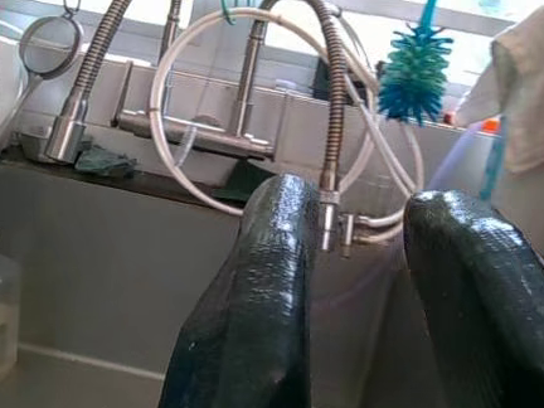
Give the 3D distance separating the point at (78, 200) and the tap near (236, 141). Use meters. 0.196
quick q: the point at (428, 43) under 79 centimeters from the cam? Yep.
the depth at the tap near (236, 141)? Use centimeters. 56.0
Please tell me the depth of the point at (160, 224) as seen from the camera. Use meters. 0.577
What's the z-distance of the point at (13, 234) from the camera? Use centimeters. 60.0
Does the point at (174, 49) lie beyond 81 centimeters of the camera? Nope.
